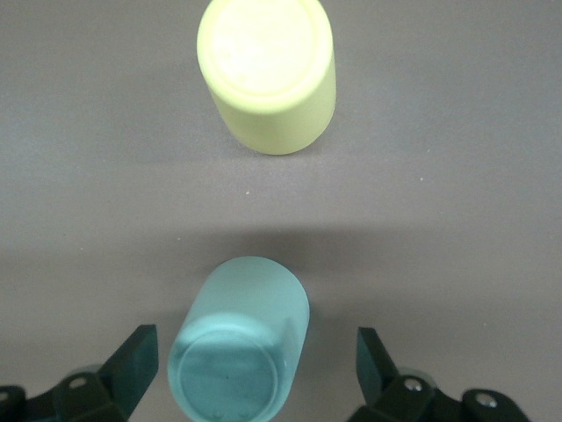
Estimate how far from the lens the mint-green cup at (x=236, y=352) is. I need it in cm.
Around 14.0 centimetres.
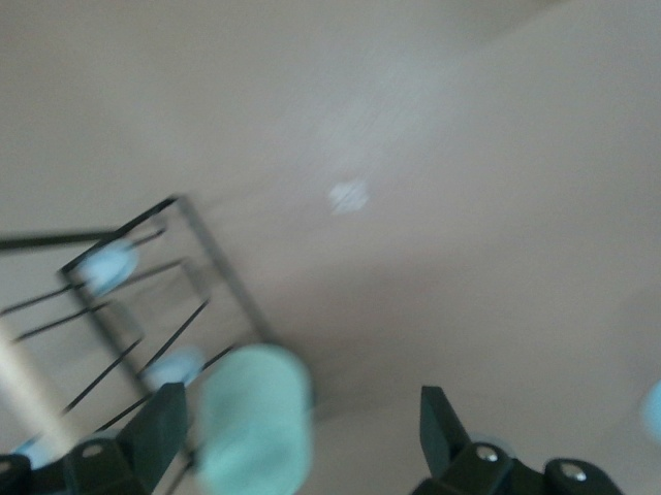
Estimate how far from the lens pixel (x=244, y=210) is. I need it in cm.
Around 35.4 centimetres.
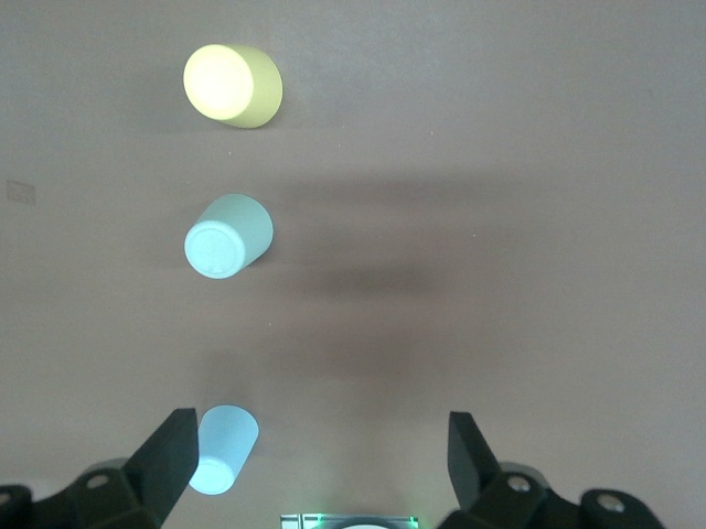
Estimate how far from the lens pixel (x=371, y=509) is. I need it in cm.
Around 60.4 centimetres.
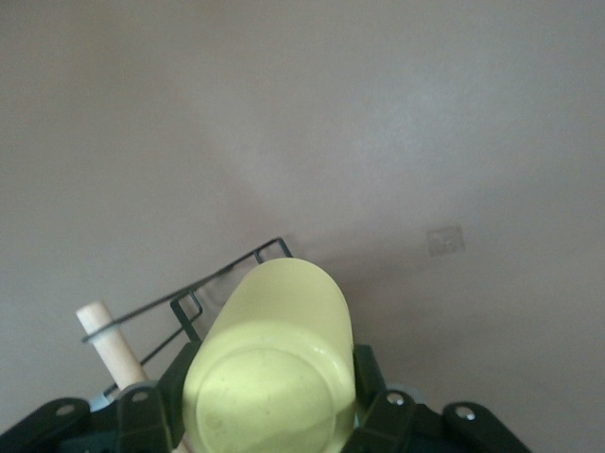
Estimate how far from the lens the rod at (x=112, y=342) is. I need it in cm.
Around 18.5 centimetres.
